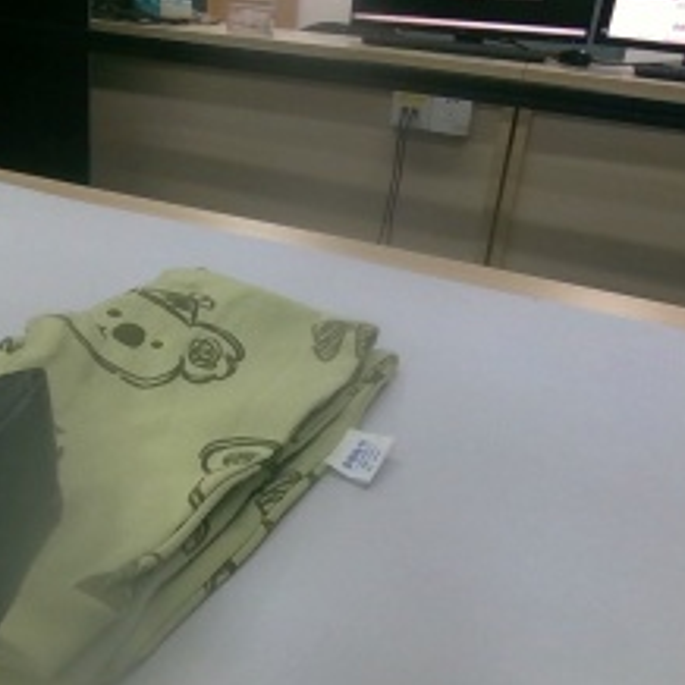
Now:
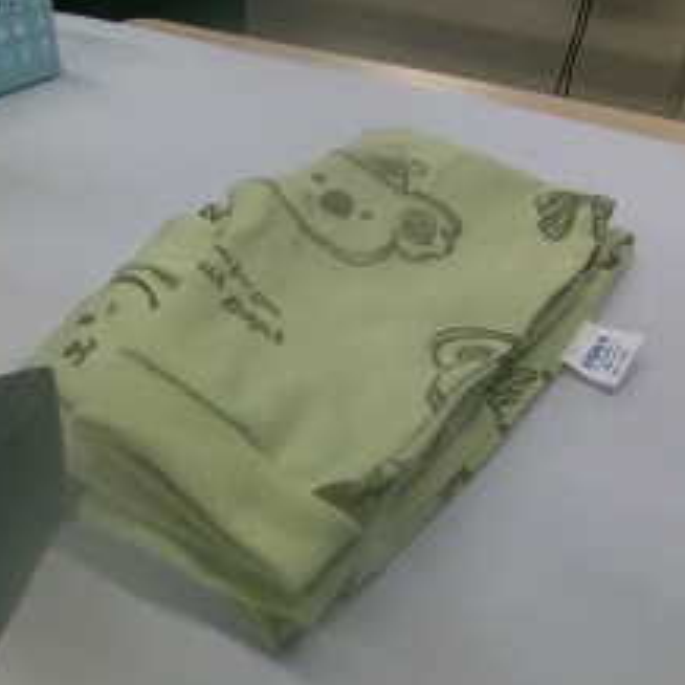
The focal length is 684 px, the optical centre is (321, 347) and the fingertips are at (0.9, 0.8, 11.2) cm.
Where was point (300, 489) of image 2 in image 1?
[62, 584]
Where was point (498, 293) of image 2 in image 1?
[268, 407]
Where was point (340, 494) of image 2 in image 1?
[97, 585]
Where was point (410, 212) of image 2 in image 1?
[197, 340]
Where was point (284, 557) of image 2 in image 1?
[40, 646]
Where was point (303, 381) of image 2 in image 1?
[78, 490]
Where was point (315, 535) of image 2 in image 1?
[73, 624]
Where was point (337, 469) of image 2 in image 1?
[99, 564]
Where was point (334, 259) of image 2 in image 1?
[122, 383]
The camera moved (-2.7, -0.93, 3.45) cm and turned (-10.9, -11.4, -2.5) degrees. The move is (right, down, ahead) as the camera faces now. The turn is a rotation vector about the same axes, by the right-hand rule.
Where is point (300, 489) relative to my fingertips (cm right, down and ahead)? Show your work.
Same point in image 1: (62, 584)
Lens distortion: small
Corrected for the turn = (62, 584) rotated by (10.9, 11.4, 2.5) degrees = (210, 430)
Disparity in x = 210 − 300 = -90 px
Pixels from centre = 210 − 321 = -111 px
Depth = (focal length × move right − pixels from centre × move ahead) ÷ disparity = (684 × (-2.7) − (-111) × 3.45) ÷ (-90) = (-1846.8 − (-382.95)) ÷ (-90) = -1463.85 ÷ (-90) = 16.3 cm
Right of the camera = (x − centre x) × depth ÷ focal length = (300 − 321) × 16.3 ÷ 684 = -0.5 cm
Down from the camera = (y − centre y) × depth ÷ focal length = (489 − 347) × 16.3 ÷ 684 = 3.4 cm
From the fingertips = (right, down, depth) − fingertips = (-0.5, 3.4, 16.3) − (0.9, 0.8, 11.2) = (-1.4, 2.6, 5.1) cm
Between the fingers? no
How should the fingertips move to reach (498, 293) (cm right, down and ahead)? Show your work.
Same point in image 1: (268, 407)
Lens distortion: small
Corrected for the turn = (268, 407) rotated by (10.9, 11.4, 2.5) degrees = (405, 277)
Disparity in x = 405 − 498 = -93 px
Pixels from centre = 405 − 321 = 84 px
Depth = (focal length × move right − pixels from centre × move ahead) ÷ disparity = (684 × (-2.7) − 84 × 3.45) ÷ (-93) = (-1846.8 − 289.8) ÷ (-93) = -2136.6 ÷ (-93) = 23.0 cm
Right of the camera = (x − centre x) × depth ÷ focal length = (498 − 321) × 23.0 ÷ 684 = 6.0 cm
Down from the camera = (y − centre y) × depth ÷ focal length = (293 − 347) × 23.0 ÷ 684 = -1.8 cm
From the fingertips = (right, down, depth) − fingertips = (6.0, -1.8, 23.0) − (0.9, 0.8, 11.2) = (5.1, -2.6, 11.8) cm
Between the fingers? no
